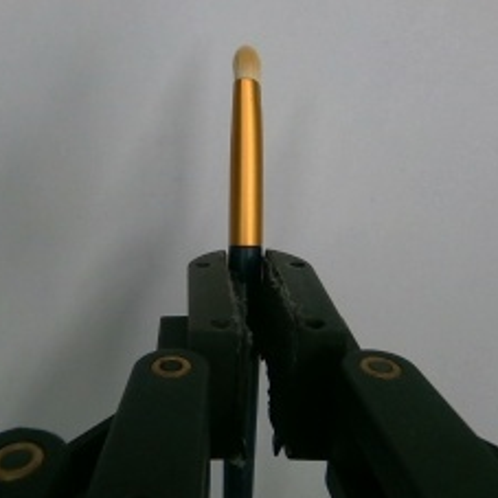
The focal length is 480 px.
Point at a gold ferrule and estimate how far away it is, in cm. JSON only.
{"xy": [246, 112], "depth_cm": 9.6}
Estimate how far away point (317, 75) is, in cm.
15.6
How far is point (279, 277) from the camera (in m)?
0.089
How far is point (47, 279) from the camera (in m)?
0.144
